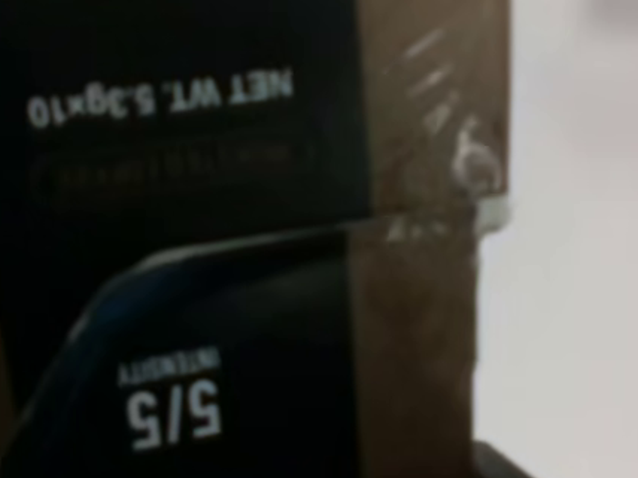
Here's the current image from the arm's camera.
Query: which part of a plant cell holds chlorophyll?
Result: The chloroplasts
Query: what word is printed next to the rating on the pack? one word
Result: Intensity
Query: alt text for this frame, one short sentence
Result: Blurry close-up of black and brown packaging with upside-down white text.
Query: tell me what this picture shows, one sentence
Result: A blurry close view of dark packaging with a brown strip down its right side and inverted white lettering, against a pale background.
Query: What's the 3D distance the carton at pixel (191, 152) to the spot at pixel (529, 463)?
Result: 8.0 inches
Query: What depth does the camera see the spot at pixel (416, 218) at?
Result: 3.3 inches
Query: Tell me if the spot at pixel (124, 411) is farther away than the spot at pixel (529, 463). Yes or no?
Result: no
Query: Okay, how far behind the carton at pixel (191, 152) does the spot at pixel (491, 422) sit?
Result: 6.7 inches
